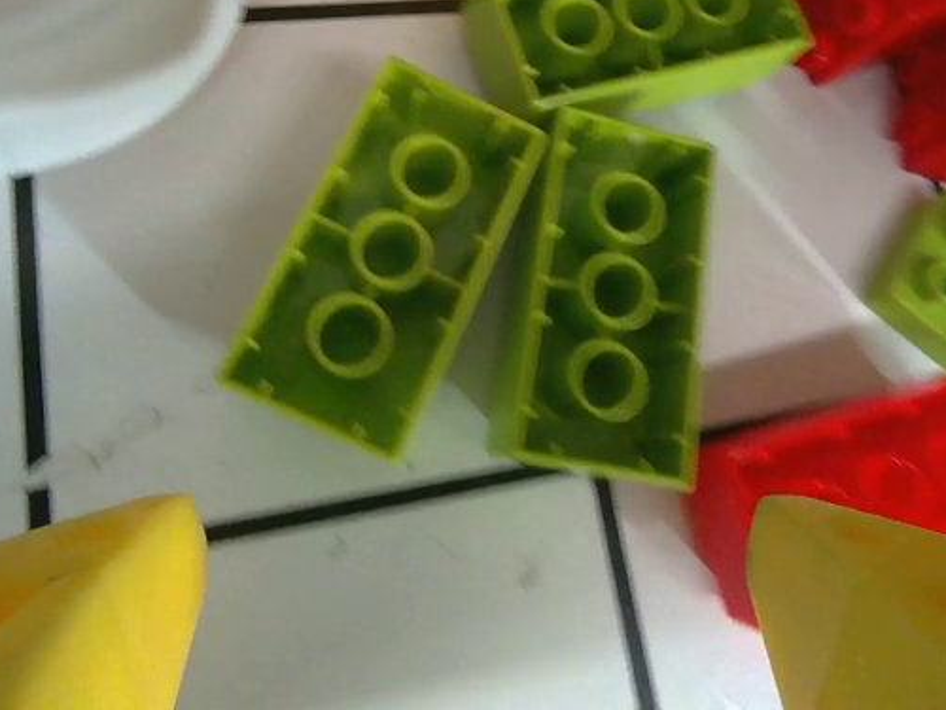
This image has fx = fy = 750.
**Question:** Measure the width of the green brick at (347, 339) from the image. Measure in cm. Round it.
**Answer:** Best guess: 3 cm.

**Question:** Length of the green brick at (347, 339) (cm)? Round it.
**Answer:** close to 6 cm

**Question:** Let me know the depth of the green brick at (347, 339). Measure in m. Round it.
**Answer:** Around 0.13 m.

